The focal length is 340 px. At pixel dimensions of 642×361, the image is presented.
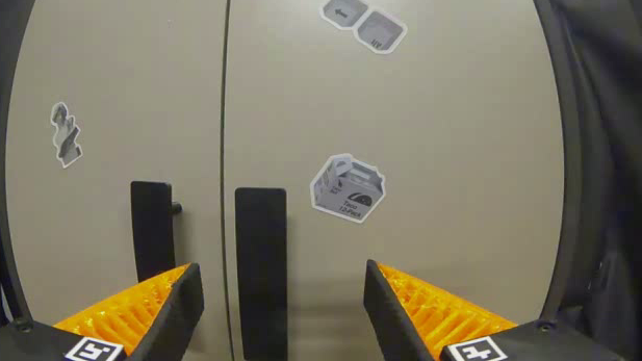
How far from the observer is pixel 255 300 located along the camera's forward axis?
197mm

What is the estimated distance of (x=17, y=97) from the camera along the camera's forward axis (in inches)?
8.83

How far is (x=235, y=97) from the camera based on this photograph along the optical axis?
21.7 cm

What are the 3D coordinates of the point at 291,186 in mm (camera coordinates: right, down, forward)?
(-19, 5, 219)

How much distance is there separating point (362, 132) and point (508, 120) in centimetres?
10.6

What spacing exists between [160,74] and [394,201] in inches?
7.79

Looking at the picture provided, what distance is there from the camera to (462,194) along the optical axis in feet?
0.697

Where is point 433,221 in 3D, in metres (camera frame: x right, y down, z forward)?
(0.075, 0.032, 0.215)

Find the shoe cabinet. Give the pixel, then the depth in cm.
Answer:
(284, 140), 21.7 cm

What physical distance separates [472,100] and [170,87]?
0.714 ft

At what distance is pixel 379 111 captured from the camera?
0.698 feet

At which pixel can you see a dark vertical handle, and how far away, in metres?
(261, 277), 0.196 metres

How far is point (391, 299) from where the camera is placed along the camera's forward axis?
12.2 cm

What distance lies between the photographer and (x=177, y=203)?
222mm

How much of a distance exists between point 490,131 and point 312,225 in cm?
14.0

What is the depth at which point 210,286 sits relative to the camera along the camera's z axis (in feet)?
0.748
